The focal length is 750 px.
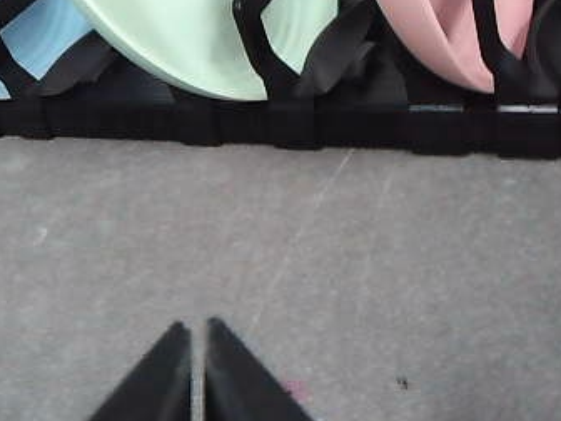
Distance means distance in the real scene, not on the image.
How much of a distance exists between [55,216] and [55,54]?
14.7 cm

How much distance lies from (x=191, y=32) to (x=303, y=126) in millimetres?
75

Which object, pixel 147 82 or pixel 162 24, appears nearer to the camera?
pixel 162 24

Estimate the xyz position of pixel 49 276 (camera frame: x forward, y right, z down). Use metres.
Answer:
(0.339, -0.106, 0.030)

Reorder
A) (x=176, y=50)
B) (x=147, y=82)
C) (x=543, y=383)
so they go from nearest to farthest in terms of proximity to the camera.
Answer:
(x=543, y=383) → (x=176, y=50) → (x=147, y=82)

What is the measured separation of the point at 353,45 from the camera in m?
0.40

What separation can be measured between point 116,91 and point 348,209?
19.4 cm

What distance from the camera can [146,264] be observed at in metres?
0.33

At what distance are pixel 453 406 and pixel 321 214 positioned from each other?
0.11 metres

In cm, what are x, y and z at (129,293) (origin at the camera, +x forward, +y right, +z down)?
(31.8, -6.4, 3.5)

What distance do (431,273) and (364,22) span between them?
175 millimetres

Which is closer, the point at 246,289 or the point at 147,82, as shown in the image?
the point at 246,289

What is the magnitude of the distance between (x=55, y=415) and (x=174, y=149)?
16.5 centimetres

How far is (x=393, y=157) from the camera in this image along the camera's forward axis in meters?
0.35

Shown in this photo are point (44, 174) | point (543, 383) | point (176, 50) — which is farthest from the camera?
point (44, 174)

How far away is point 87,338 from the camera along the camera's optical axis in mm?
303

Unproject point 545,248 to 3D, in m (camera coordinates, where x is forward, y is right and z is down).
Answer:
(0.285, 0.094, 0.013)

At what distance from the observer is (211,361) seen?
0.365 ft

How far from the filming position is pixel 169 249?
13.14 inches

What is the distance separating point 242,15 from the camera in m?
0.34

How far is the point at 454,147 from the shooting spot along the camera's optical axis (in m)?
0.34

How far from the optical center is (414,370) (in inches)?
10.14

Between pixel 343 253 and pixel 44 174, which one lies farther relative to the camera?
pixel 44 174
